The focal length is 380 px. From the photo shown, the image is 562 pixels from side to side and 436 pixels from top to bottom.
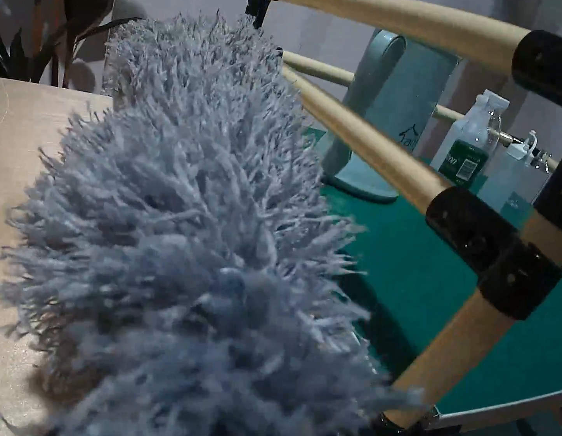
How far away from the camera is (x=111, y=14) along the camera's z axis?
128.1 cm

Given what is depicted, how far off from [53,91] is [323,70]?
46.0cm

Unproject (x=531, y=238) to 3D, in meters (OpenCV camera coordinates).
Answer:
(0.121, 0.009, 0.181)

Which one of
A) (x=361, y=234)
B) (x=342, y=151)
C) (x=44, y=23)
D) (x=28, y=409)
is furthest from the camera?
(x=44, y=23)

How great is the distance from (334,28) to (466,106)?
108.2 cm

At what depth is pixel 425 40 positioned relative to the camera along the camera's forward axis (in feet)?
0.886

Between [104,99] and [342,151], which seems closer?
[342,151]

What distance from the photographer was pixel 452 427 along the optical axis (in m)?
0.259

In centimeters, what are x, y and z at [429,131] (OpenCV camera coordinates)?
(84.2, -49.0, 220.2)

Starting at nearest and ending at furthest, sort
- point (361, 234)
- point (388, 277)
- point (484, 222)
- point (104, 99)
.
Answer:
point (484, 222)
point (388, 277)
point (361, 234)
point (104, 99)

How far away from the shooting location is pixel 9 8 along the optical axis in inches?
40.86

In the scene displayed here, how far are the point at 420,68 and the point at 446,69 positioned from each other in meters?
0.036

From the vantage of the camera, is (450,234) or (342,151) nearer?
(450,234)

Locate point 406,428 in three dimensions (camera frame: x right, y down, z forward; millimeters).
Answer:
(85, 136, 240)

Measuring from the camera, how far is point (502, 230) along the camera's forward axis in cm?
20.2

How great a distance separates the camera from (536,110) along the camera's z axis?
83.77 inches

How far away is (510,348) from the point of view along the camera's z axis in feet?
1.133

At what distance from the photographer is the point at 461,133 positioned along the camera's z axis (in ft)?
2.117

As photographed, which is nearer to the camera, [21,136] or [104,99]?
[21,136]

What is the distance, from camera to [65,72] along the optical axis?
1176mm

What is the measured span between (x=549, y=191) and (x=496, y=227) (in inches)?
1.37

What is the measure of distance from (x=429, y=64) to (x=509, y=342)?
317 mm

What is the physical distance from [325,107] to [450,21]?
0.140m
